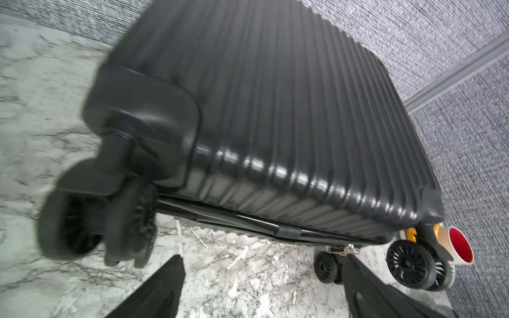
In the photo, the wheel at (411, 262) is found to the right of the gripper.
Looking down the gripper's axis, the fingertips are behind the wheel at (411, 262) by 8 centimeters.
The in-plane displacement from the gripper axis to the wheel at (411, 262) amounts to 18 centimeters right and 11 centimeters down.
